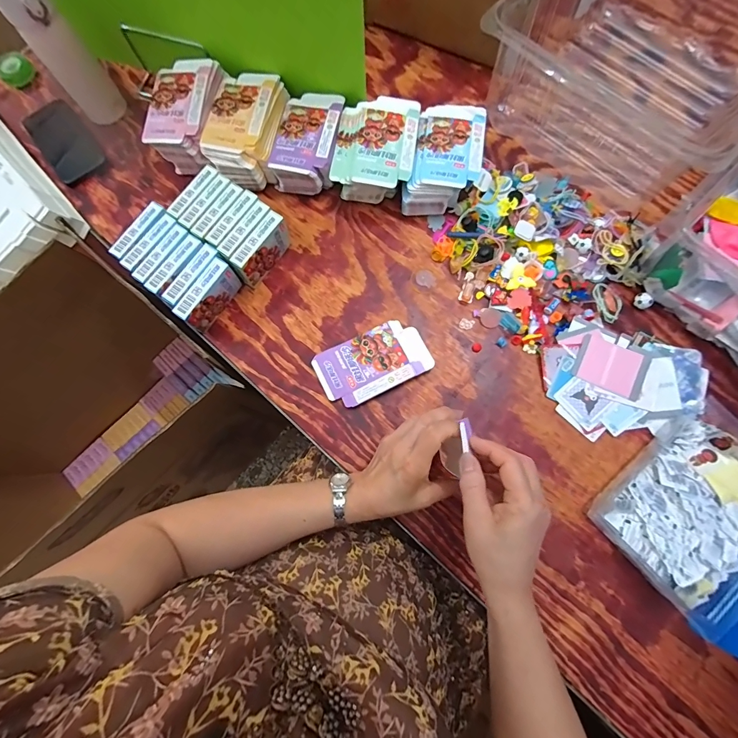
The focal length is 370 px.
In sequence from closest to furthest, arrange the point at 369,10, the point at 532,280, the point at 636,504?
the point at 636,504 → the point at 532,280 → the point at 369,10

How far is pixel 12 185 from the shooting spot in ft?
1.726

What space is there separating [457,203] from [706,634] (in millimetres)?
601

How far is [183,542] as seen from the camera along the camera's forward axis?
0.321 metres

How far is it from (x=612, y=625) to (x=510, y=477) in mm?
284

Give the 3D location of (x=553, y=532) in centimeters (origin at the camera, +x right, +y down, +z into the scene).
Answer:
(23.0, 20.5, 45.6)

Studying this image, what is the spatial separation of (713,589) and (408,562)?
329 millimetres

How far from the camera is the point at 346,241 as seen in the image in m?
0.556

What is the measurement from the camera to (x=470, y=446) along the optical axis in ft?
1.134

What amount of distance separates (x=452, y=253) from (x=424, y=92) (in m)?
0.313

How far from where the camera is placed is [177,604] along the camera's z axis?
23.2 cm

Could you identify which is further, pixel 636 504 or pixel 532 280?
pixel 532 280

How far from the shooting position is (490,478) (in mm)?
376

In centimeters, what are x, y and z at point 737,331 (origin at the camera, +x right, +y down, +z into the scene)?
(48.0, -4.8, 47.5)

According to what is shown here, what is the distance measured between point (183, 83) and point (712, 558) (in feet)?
3.037

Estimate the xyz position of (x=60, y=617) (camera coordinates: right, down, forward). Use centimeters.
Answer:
(-17.6, 14.2, 20.8)

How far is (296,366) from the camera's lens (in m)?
0.511

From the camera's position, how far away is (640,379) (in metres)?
0.486

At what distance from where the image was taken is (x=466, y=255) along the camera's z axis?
0.542 metres

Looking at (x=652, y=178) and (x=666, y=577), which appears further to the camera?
(x=652, y=178)

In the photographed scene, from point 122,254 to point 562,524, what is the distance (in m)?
0.666

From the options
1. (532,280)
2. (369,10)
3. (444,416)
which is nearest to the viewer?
(444,416)

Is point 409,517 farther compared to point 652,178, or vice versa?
point 652,178
